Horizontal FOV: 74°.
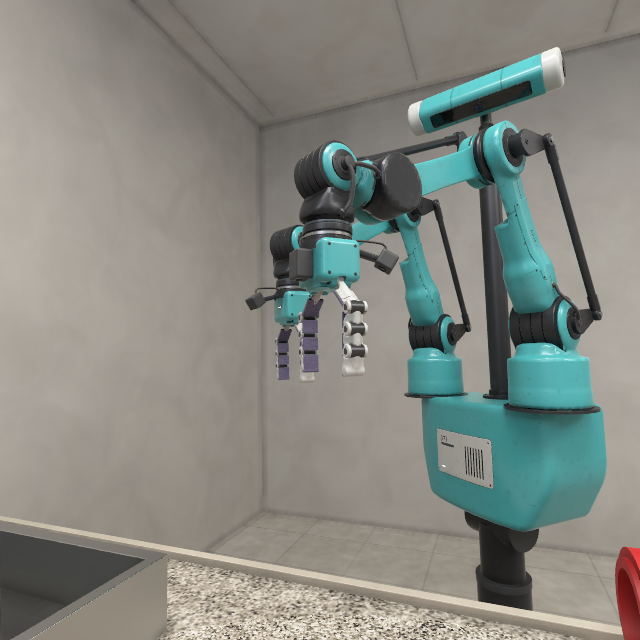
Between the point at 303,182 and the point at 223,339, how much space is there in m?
2.67

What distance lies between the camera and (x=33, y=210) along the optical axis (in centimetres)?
183.5

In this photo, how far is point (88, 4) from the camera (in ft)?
7.07

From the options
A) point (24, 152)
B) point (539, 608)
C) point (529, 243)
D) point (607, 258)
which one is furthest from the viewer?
point (607, 258)

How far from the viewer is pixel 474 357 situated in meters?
2.98

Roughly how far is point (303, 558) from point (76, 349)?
1.83 metres

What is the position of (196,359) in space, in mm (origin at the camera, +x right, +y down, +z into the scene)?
(-814, 260, 2803)

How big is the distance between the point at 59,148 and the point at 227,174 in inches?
56.14

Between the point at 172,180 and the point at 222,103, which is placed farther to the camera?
the point at 222,103

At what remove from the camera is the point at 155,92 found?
2573 millimetres

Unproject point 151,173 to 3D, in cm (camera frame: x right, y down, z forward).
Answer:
(-99.3, -86.3, 250.7)

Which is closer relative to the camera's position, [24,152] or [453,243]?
[24,152]

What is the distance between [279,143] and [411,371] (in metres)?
3.09

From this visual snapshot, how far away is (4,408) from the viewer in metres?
1.69

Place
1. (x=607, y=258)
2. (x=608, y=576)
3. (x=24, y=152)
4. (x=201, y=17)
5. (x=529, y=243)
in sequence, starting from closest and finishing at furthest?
(x=529, y=243)
(x=24, y=152)
(x=608, y=576)
(x=201, y=17)
(x=607, y=258)

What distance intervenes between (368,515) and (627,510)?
5.396 feet

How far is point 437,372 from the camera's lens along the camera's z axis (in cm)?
111.4

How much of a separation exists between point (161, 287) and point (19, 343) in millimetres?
886

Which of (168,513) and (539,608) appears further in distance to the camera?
(168,513)

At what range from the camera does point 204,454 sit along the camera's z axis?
2.83m

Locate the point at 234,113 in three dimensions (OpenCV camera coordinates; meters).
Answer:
(-0.684, -1.652, 3.402)

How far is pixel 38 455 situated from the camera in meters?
1.80

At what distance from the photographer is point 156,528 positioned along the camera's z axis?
2.40m
